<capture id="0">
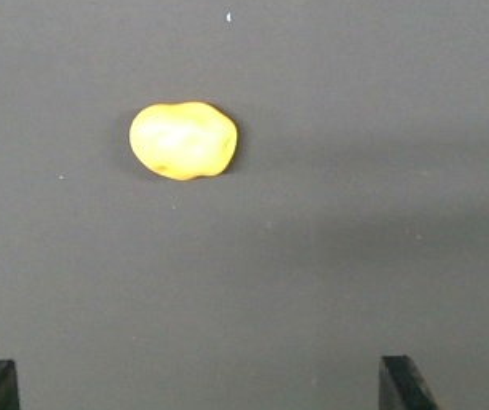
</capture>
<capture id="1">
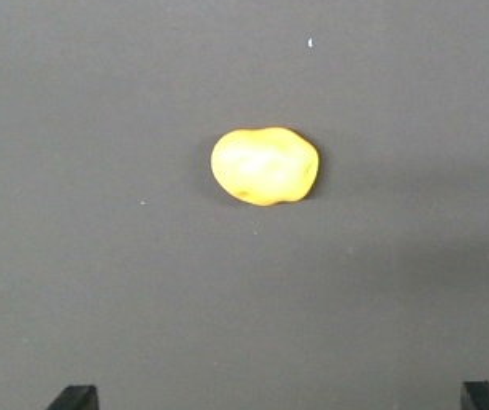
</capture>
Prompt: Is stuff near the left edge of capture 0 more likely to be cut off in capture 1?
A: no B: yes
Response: A: no

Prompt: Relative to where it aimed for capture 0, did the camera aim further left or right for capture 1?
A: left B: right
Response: A: left

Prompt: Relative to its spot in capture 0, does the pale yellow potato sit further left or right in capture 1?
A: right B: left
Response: A: right

